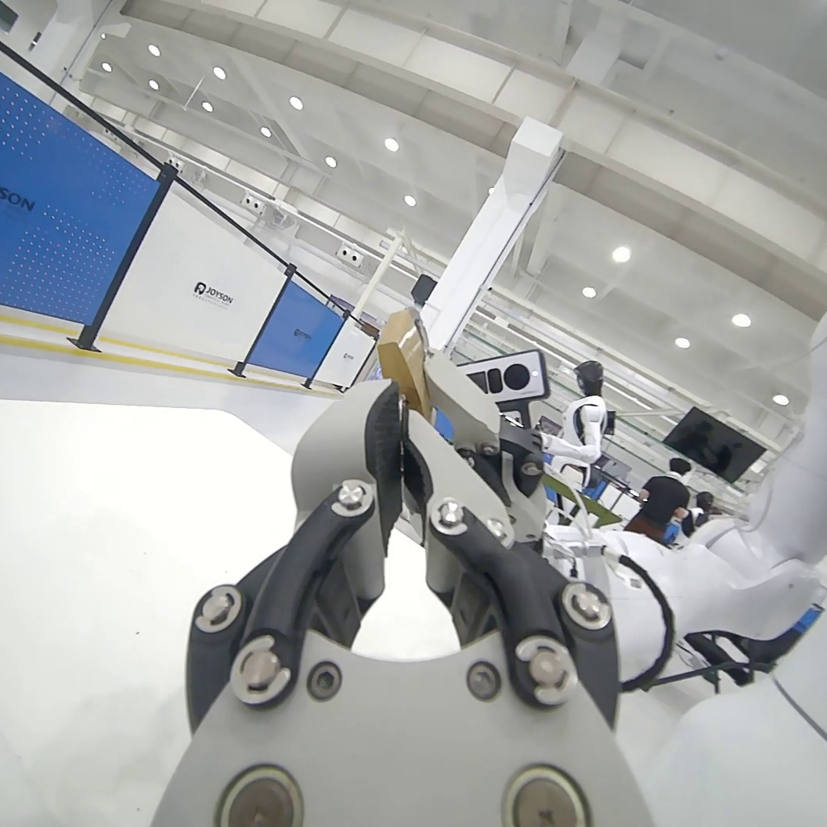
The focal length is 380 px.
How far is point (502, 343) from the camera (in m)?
5.717
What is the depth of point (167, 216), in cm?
215.4
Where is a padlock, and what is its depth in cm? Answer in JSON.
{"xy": [404, 362], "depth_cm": 13.7}
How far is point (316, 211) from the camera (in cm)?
574.1
